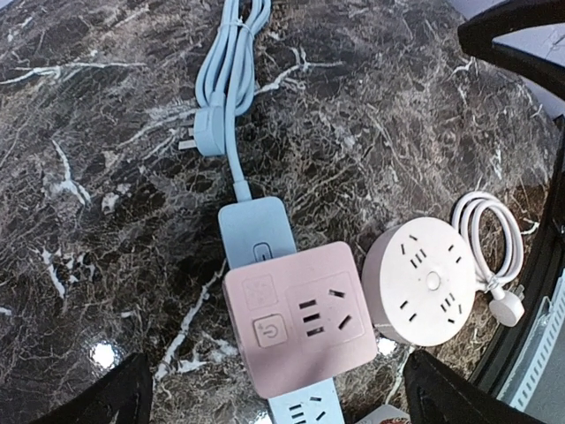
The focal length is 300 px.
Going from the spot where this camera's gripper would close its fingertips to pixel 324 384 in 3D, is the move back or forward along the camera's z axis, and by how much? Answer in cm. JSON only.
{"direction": "forward", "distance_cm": 7.9}

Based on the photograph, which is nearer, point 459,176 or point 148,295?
point 148,295

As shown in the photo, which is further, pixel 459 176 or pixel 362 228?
pixel 459 176

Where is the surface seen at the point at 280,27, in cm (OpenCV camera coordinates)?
(0.5, -19.6, 28.0)

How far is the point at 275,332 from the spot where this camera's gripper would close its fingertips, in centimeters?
2.6

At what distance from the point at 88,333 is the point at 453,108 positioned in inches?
16.60

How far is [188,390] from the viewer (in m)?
0.18

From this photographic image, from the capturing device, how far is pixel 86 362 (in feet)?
0.55

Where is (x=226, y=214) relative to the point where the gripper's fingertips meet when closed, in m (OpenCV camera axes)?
(-0.033, -0.053, 0.098)

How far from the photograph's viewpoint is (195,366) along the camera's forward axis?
0.607 ft

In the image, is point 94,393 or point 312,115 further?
point 312,115

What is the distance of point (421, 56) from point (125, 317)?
417 millimetres

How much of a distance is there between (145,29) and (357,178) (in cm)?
25.5

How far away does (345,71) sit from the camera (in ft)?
0.92

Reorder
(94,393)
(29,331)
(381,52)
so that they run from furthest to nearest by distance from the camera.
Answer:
(381,52), (29,331), (94,393)

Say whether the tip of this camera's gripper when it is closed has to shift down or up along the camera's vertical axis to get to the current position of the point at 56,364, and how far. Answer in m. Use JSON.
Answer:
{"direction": "down", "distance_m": 0.056}

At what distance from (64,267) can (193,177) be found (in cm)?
12.1

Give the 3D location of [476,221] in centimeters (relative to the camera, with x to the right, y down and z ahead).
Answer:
(19.3, 0.8, 24.7)

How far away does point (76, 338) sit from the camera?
171mm

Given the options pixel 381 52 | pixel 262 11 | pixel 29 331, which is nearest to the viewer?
pixel 29 331

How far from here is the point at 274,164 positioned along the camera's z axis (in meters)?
0.23

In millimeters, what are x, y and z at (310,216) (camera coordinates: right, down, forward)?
(27, 3, 230)

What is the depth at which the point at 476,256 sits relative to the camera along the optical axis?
0.770 feet

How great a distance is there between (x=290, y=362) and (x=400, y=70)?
1.049 ft

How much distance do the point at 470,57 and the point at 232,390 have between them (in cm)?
51.2

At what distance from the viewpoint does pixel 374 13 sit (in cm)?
32.4

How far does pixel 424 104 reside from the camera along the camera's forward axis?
29.1 centimetres
